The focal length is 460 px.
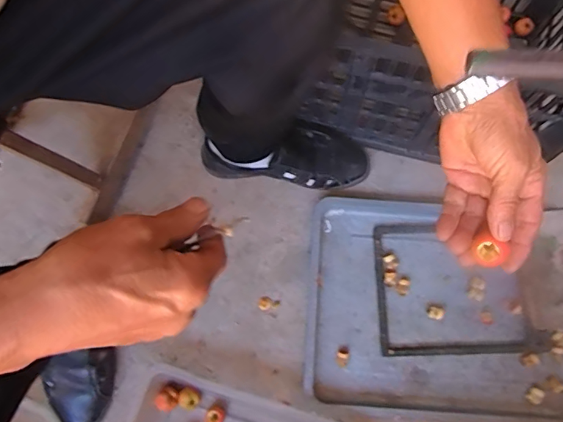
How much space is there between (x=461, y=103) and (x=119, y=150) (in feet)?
1.882

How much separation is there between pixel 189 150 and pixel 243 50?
0.466 m

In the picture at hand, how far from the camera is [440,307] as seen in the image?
67.7 cm

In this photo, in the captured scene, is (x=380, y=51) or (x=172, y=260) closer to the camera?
(x=172, y=260)

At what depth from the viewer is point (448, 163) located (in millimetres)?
404

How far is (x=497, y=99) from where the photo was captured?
1.139ft

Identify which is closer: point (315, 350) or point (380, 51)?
point (380, 51)

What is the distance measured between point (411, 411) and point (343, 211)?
0.298 m

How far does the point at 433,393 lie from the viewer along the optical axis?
657 mm

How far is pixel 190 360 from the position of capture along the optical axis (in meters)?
0.686

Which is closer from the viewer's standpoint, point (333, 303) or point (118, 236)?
point (118, 236)

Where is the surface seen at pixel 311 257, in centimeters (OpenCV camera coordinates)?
(4.8, 7.1, 71.5)

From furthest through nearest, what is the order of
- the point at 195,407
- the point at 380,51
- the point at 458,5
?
the point at 195,407 > the point at 380,51 > the point at 458,5

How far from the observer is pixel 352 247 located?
0.713 m

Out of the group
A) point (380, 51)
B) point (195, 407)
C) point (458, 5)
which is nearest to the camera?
point (458, 5)

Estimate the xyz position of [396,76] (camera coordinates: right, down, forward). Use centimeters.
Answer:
(14.3, -16.8, 56.7)

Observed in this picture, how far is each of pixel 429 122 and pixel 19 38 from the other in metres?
0.524

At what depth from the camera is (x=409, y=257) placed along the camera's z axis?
2.306 ft

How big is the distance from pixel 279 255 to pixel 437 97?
41.0 cm

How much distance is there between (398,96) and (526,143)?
0.291m

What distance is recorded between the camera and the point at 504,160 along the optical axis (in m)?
0.347

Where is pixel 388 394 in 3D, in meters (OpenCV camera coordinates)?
(0.152, 0.260, 0.658)

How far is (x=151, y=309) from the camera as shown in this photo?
9.70 inches
